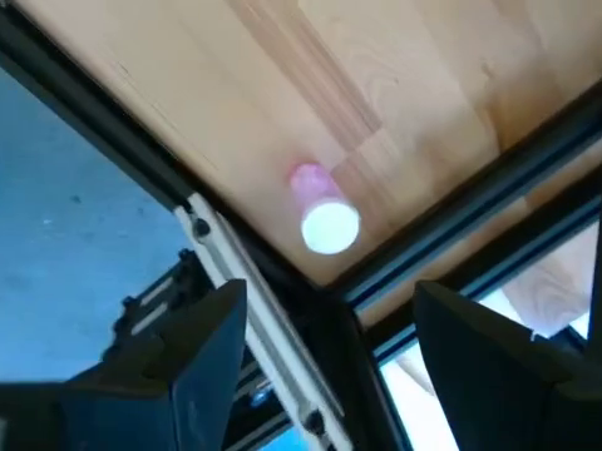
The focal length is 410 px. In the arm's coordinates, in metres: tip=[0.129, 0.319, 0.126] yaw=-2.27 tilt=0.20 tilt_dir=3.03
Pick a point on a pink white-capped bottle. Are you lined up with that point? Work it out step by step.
Pink white-capped bottle: pixel (330, 217)
Going straight down, the gripper lands at: (290, 137)
Gap right in the image: about 0.011 m
Gap up in the image: about -0.017 m
Image right, in the arm's axes = (cos(yaw), sin(yaw)) = (cos(-2.27), sin(-2.27)) = (-0.644, -0.765)
Image up, in the arm's axes = (-sin(yaw), cos(yaw)) = (0.765, -0.644)
Move = gap right * image right + gap up * image up = 0.011 * (-0.644, -0.765) + (-0.017) * (0.765, -0.644) = (-0.020, 0.003) m
Target = tip + move = (0.129, 0.319) + (-0.020, 0.003) = (0.109, 0.322) m
Distance to move = sqrt((-0.020)^2 + 0.003^2) = 0.02022 m
Lined up (within 0.02 m)? 0.02022 >= 0.02, so no
